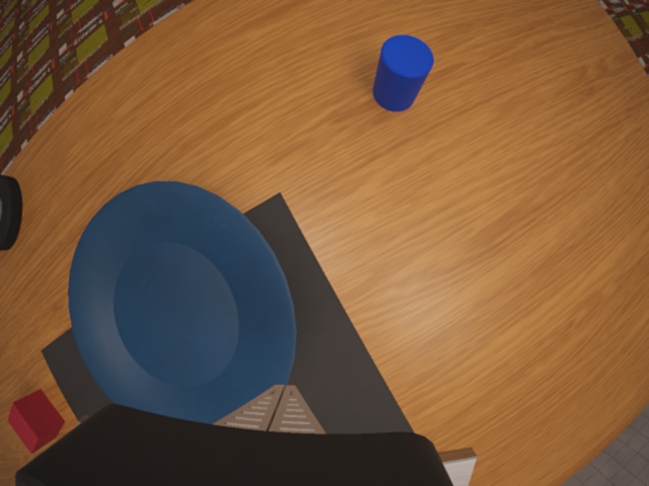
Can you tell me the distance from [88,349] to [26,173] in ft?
0.709

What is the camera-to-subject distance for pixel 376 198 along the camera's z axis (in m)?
0.219

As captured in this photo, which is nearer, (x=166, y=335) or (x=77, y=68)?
(x=166, y=335)

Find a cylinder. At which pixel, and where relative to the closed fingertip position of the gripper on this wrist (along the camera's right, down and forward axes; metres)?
(401,72), offset (0.063, -0.170, 0.024)

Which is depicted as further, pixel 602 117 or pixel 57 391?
pixel 57 391

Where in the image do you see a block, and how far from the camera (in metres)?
(35, 420), 0.199 metres

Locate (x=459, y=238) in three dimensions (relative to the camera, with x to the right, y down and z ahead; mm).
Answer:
(99, -3, 216)

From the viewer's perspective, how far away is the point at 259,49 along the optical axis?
22.2 centimetres

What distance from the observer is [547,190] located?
8.34 inches

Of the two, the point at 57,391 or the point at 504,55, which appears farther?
the point at 57,391

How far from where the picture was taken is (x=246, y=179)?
0.731 feet

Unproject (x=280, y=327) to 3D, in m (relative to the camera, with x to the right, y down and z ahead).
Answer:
(-0.030, 0.057, 0.204)

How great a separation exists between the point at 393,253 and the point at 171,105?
8.51 inches

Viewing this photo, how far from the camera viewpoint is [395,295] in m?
0.218

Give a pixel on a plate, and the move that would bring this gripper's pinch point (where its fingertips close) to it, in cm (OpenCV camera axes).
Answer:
(179, 304), offset (-9.3, -2.3, 8.3)

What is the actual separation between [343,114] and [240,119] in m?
0.078

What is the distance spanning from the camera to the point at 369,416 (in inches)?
8.62

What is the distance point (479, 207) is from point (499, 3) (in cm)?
21.7

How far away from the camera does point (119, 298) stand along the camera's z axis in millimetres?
224

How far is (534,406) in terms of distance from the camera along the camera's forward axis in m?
0.212
